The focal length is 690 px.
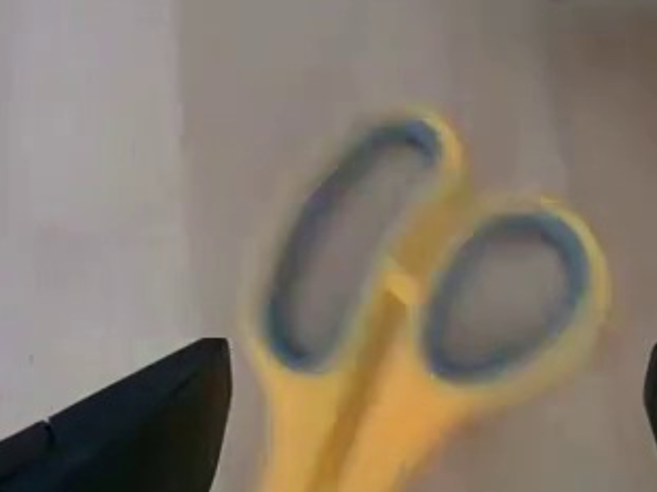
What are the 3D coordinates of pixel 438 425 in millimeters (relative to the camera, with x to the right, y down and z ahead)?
(23, 38, 142)

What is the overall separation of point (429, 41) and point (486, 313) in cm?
6.8

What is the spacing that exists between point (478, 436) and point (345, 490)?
31 millimetres

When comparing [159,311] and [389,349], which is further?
[159,311]

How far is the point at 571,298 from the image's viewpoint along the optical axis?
5.77 inches

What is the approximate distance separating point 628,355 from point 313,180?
82mm

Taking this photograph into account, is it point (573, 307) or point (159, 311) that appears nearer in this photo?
point (573, 307)

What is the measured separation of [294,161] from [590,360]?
0.272 ft

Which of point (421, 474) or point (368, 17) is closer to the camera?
point (421, 474)

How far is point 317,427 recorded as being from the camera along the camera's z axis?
0.478ft

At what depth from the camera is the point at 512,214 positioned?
0.154 m

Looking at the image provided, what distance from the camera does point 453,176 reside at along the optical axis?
153 millimetres

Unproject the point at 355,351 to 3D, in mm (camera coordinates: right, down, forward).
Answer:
(6, 23, 148)

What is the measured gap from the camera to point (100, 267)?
0.175m

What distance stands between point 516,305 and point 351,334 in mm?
37

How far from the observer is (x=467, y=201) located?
0.513ft

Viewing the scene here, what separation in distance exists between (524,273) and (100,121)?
0.115 meters

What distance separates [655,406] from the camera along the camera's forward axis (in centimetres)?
10.1

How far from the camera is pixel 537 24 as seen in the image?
16.2cm

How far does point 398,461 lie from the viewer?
142mm

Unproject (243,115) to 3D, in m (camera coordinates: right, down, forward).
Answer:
(-0.021, -0.033, 0.175)
